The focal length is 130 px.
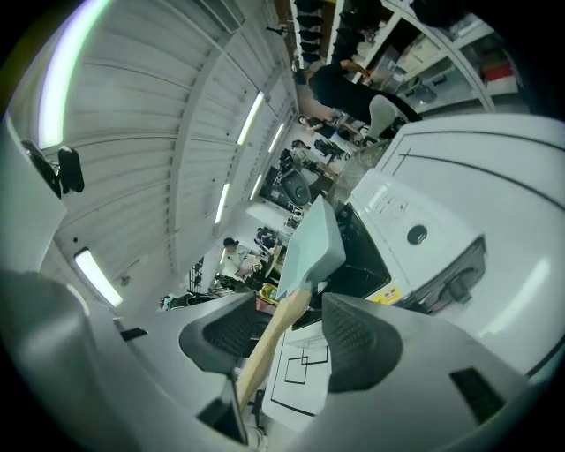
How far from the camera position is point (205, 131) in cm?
192.5

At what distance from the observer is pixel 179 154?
5.139ft

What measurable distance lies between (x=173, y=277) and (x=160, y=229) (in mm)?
1845

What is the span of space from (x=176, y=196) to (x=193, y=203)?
2.957ft

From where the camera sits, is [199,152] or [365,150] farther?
[199,152]

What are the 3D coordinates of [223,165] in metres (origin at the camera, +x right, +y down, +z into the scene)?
(-1.628, -1.672, 3.202)

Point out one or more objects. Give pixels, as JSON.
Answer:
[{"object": "handle", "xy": [269, 340]}, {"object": "pan", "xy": [313, 247]}]

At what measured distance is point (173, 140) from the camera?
1438 millimetres

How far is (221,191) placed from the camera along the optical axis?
12.516 feet

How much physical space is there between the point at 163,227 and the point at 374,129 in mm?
3629

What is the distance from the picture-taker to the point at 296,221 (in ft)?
19.08

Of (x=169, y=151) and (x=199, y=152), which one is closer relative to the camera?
(x=169, y=151)

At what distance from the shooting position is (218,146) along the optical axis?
2.54 metres

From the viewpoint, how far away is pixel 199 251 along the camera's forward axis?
4.01 metres

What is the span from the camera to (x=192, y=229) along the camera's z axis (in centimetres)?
322.4

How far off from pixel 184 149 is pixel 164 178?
60.2 centimetres

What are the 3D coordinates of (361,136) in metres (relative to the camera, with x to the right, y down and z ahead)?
(2.157, -2.561, 2.985)

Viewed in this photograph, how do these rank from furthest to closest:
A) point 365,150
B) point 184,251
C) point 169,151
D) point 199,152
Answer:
point 184,251, point 199,152, point 169,151, point 365,150
